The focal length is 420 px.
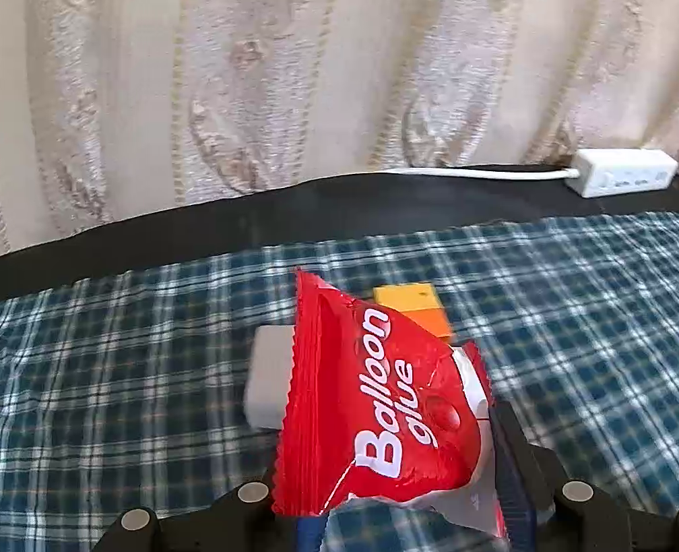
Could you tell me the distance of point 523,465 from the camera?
3.09 inches

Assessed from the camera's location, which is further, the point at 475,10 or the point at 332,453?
the point at 475,10

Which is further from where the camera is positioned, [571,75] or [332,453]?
[571,75]

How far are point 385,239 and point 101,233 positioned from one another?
23.9 cm

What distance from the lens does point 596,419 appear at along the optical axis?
0.183 meters

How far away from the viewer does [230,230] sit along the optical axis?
310 mm

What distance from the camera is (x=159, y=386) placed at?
0.209 meters

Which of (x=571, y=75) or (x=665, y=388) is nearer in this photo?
(x=665, y=388)

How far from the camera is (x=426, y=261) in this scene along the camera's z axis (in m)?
0.284

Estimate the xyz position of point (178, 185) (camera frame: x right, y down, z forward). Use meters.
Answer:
(-0.136, -0.075, 0.323)

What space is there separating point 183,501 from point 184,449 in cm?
2.7

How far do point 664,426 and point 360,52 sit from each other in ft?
1.052

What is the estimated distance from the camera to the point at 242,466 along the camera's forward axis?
175 millimetres

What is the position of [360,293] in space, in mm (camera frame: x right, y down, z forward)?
(13, 11, 261)

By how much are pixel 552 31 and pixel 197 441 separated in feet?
1.290

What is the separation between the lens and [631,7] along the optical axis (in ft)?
0.845

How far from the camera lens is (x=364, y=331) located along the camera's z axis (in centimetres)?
10.3
